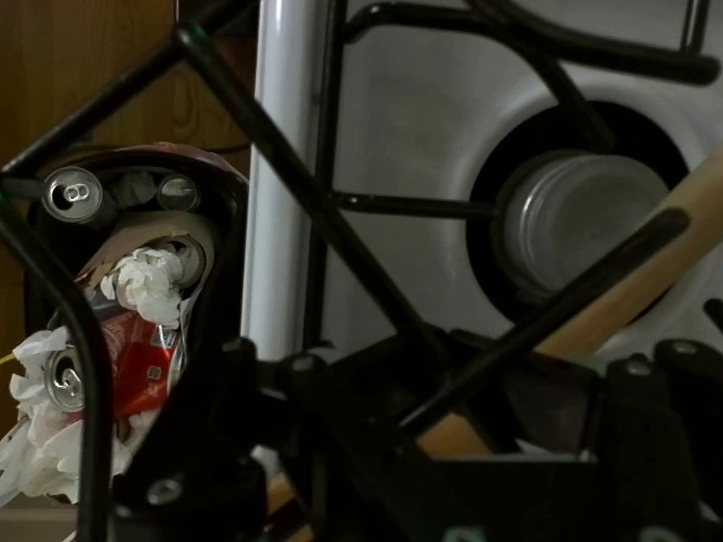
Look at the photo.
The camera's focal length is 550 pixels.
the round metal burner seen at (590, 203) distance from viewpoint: 22.1 cm
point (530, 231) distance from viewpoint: 22.2 cm
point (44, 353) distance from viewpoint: 40.9 cm
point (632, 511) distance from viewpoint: 7.6 cm
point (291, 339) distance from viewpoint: 20.7 cm
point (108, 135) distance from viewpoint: 98.9 cm
